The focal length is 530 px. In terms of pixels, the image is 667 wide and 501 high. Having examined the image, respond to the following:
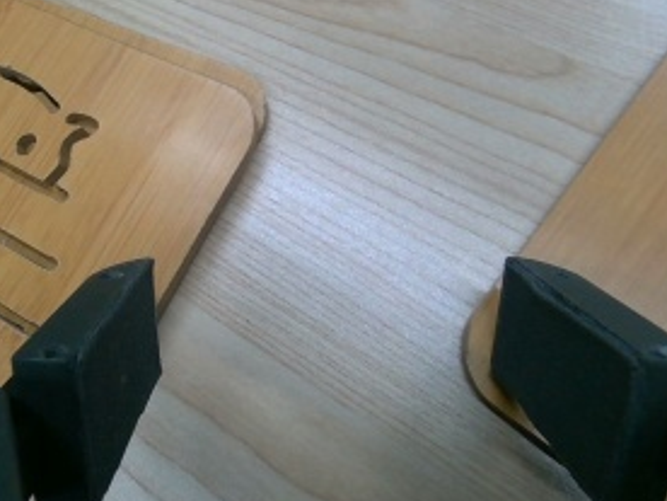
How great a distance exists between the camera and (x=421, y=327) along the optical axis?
11.5cm

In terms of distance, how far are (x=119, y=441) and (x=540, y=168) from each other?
0.337 ft

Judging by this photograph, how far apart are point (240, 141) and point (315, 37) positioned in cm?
3.8

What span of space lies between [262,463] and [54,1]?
0.472 ft

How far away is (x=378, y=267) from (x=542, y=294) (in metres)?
0.043

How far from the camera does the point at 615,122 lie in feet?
0.409

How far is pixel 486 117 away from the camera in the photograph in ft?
0.419

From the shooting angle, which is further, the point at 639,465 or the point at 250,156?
the point at 250,156

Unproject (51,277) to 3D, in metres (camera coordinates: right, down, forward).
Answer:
(-0.066, 0.006, 0.117)

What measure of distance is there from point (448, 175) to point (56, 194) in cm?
9.4

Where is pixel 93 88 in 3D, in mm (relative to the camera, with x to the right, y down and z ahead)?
(-62, -42, 131)

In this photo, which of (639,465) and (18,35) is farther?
(18,35)

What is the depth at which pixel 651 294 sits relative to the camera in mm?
113

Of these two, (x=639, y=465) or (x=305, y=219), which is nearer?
(x=639, y=465)

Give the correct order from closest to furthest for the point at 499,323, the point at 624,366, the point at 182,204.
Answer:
the point at 624,366 → the point at 499,323 → the point at 182,204

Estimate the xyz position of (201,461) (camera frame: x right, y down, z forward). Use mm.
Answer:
(-28, 45, 110)

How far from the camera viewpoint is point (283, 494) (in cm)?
10.7

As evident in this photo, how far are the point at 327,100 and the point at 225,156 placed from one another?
0.098 ft

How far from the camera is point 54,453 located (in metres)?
0.064

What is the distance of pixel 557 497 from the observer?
104mm

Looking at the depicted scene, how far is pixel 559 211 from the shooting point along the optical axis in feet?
0.392

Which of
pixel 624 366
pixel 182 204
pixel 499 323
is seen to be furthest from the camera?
pixel 182 204

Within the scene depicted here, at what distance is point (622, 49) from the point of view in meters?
0.130
